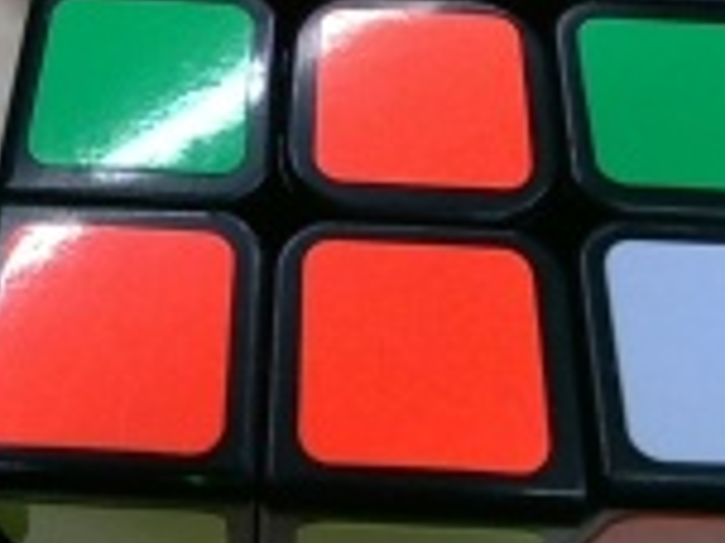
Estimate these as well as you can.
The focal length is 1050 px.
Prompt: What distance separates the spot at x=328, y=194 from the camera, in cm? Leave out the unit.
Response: 7.4

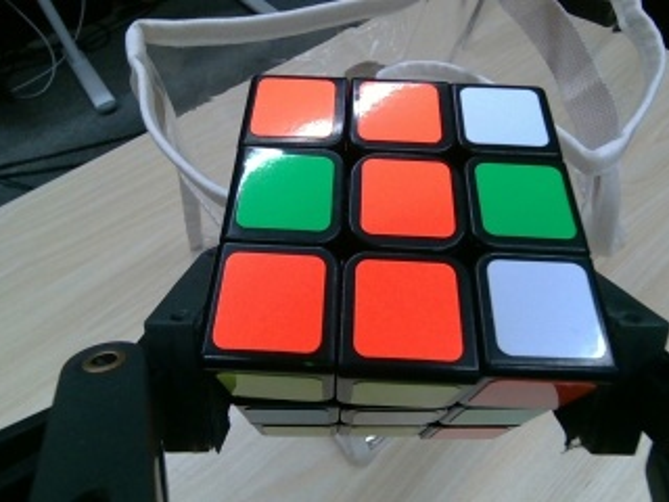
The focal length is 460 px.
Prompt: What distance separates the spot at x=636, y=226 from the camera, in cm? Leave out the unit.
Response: 33.7

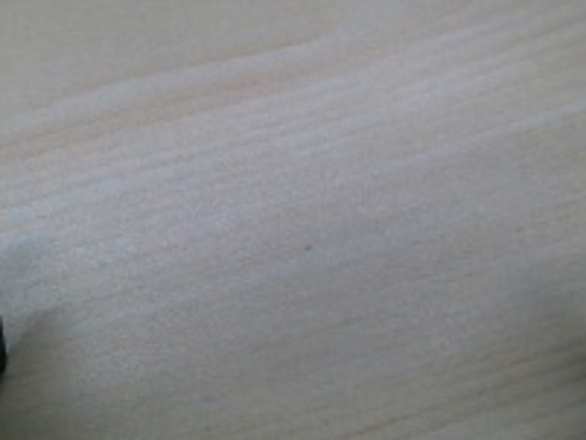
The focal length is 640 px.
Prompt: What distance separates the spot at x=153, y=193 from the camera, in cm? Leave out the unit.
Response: 10.8

